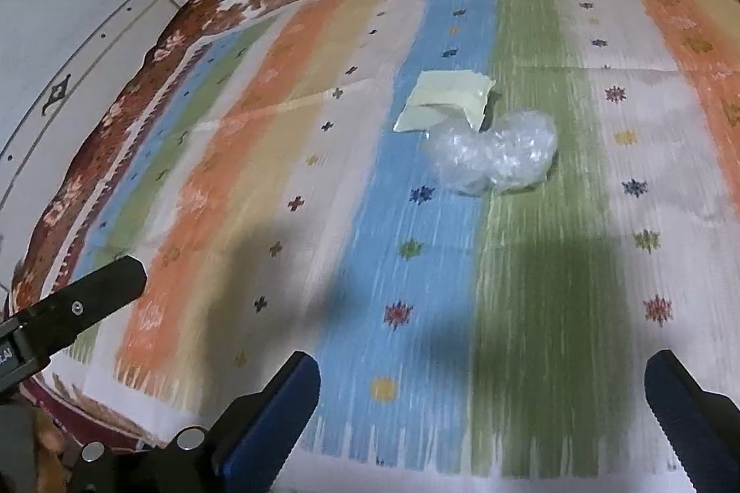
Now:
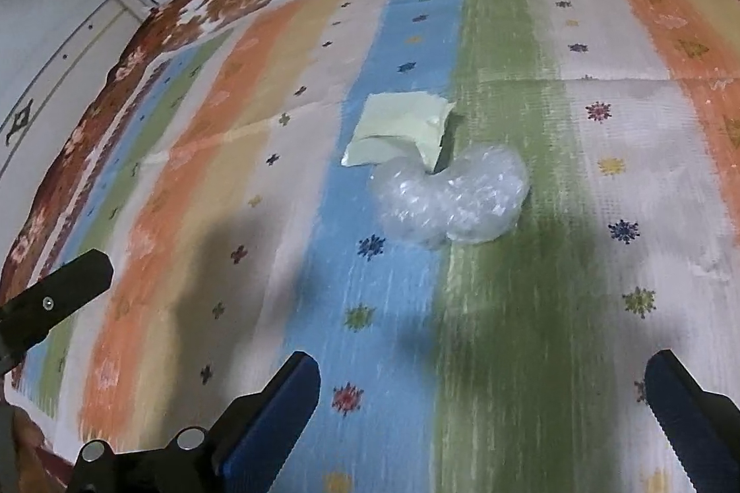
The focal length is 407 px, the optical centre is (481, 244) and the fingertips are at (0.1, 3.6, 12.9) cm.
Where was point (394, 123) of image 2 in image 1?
[444, 94]
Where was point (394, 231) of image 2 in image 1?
[446, 174]
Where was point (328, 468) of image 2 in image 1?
[376, 374]
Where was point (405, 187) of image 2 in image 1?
[457, 139]
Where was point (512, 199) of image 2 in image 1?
[545, 149]
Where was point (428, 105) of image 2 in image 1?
[472, 81]
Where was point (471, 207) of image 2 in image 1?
[513, 154]
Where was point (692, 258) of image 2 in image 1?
[691, 210]
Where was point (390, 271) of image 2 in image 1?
[438, 213]
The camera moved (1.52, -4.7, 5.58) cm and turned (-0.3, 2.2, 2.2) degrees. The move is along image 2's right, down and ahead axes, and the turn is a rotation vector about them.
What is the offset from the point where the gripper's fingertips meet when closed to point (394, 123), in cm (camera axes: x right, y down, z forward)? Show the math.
In image 1: (444, 94)
Lens distortion: too large to triangulate
Depth by eye ≈ 31.4 cm
Right of the camera ≈ -7.0 cm
Down from the camera ≈ -9.8 cm
Offset = (right, down, depth) - fingertips = (-7.0, -9.8, 31.4) - (0.1, 3.6, 12.9) = (-7.1, -13.4, 18.5) cm
Between the fingers? no
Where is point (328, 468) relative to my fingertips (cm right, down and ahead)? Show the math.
In image 1: (376, 374)
Lens distortion: too large to triangulate
Depth by eye ≈ 21.7 cm
Right of the camera ≈ -9.7 cm
Down from the camera ≈ 14.3 cm
Offset = (right, down, depth) - fingertips = (-9.7, 14.3, 21.7) - (0.1, 3.6, 12.9) = (-9.8, 10.7, 8.8) cm
Between the fingers? no
